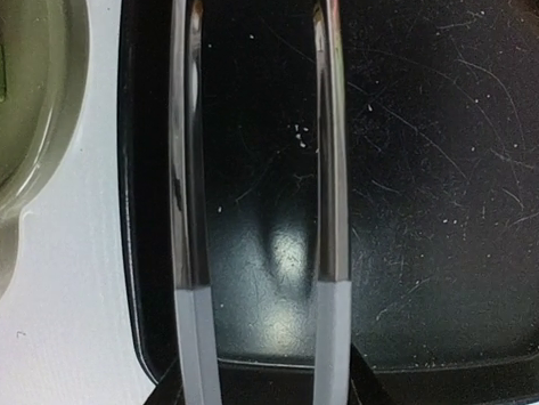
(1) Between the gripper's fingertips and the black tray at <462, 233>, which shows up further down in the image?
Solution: the gripper's fingertips
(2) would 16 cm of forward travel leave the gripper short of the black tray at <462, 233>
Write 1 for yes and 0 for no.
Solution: 0
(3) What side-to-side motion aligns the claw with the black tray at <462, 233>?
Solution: right: 8.6 cm
